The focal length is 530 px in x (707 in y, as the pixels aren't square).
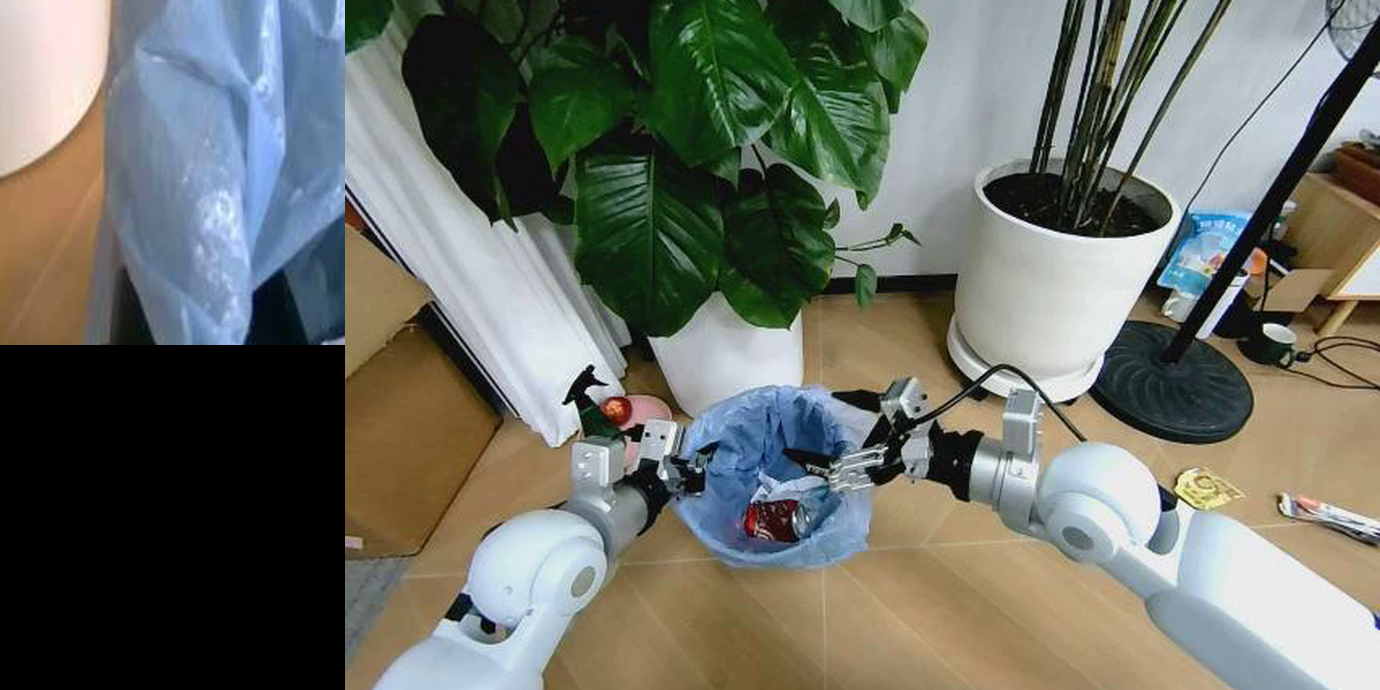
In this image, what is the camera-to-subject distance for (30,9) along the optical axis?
1.501ft

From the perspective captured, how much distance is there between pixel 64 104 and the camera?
558 mm

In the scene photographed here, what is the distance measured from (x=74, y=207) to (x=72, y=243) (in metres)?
0.033

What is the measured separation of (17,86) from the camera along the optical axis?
49.5cm

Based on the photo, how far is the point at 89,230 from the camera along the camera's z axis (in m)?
0.546

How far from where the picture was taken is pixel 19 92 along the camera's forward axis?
0.501 metres

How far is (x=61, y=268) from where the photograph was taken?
52.2 centimetres

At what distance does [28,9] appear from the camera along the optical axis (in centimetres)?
45.6

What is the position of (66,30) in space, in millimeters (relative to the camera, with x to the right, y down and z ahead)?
(-99, -98, 505)

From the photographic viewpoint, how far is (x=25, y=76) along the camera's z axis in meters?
0.494

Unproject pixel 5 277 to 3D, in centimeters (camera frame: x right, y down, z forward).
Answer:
(-16.4, 7.7, 51.1)

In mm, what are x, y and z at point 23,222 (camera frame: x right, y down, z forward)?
(-153, 39, 541)

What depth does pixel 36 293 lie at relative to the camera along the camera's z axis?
0.506m
